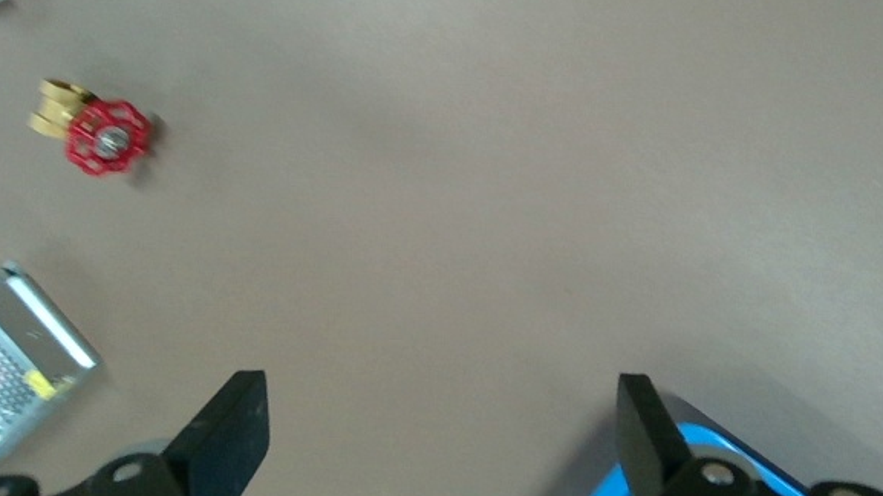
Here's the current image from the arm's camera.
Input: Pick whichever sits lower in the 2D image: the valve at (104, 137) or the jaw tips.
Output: The jaw tips are lower in the 2D image.
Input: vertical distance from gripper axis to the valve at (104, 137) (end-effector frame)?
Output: Target offset 7 cm up.
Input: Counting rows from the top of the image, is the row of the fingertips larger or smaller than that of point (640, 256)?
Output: The row number is larger for the fingertips.
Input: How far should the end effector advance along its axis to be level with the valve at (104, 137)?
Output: 21 cm or so.
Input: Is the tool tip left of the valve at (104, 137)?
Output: No.
